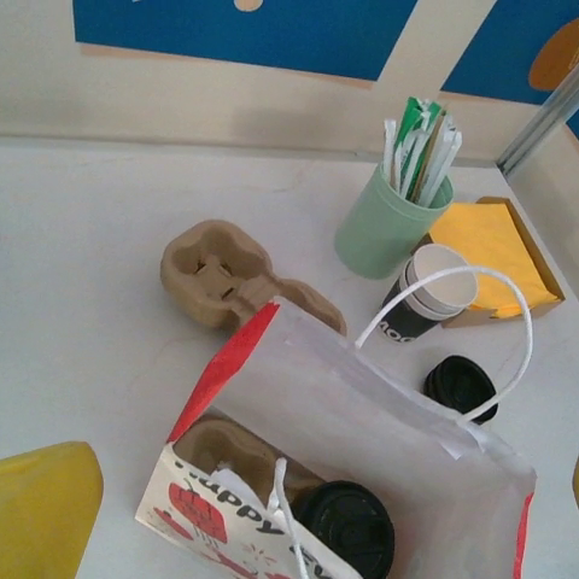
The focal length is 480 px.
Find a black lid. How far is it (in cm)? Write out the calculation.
Location: (343, 513)
Opposite edges: (315, 489), (392, 557)
Size in the image = sqrt((392 - 315)^2 + (557 - 489)^2) = 103 px
Actual size: about 8.1 cm
Distance from the camera = focal length * actual size / size in the image = 480 * 8.1 / 103 = 37.7 cm
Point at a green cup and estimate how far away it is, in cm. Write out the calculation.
Location: (378, 235)
Opposite edges: (358, 198), (421, 237)
Size in the image = sqrt((421 - 358)^2 + (237 - 198)^2) = 74 px
Actual size: about 9.6 cm
Distance from the camera = focal length * actual size / size in the image = 480 * 9.6 / 74 = 62.3 cm
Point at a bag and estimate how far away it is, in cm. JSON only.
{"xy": [286, 379], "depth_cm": 37.3}
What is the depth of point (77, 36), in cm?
54.2
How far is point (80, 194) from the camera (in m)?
0.590
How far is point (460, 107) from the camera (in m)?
0.845
